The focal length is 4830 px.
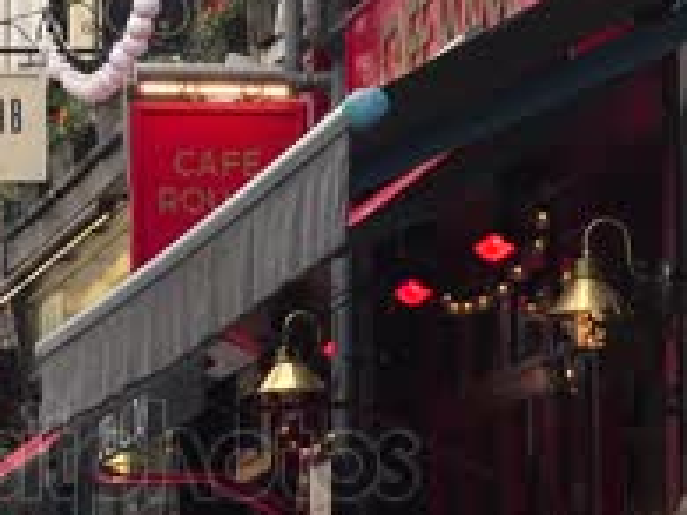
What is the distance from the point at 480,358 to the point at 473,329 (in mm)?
154

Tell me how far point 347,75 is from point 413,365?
125cm

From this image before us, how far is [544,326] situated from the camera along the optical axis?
649 inches

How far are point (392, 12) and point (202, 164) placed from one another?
9.33 ft

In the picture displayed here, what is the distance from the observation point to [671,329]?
14.5 m

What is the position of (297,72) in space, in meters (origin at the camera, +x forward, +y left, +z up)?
(20.21, 0.19, 0.77)

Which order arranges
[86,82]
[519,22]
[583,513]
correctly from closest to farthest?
[519,22] < [583,513] < [86,82]

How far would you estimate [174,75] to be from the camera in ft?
67.8

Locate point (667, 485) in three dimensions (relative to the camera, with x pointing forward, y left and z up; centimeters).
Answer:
(1507, -100, -70)

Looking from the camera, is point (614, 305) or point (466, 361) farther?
point (466, 361)

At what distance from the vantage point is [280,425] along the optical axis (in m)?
20.0

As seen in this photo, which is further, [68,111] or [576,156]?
[68,111]

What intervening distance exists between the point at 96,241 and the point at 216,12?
3400mm

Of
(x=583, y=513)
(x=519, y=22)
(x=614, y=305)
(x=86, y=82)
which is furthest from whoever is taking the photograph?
(x=86, y=82)

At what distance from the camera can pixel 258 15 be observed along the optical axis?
21869 mm

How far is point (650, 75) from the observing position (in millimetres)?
14447

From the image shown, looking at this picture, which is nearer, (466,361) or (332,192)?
(332,192)

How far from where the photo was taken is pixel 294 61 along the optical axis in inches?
801

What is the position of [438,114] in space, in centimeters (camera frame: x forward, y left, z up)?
(1190, -23, 35)

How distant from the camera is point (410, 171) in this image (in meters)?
12.8

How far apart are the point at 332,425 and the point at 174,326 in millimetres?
6466

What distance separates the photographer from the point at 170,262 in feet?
43.2

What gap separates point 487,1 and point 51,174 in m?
13.0
